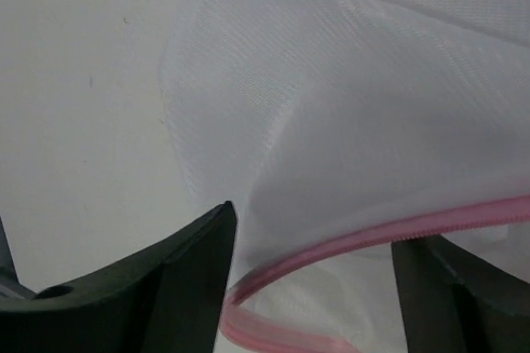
Prompt: find the forward offset of the bag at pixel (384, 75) from the fingertips along the gripper's axis
A: 1.7 inches B: 2.5 inches C: 3.7 inches D: 1.2 inches
Response: B: 2.5 inches

Prompt: For alignment with the bag, what lateral step should the arm take?
A: right 1.2 inches B: left 1.2 inches
Response: A: right 1.2 inches

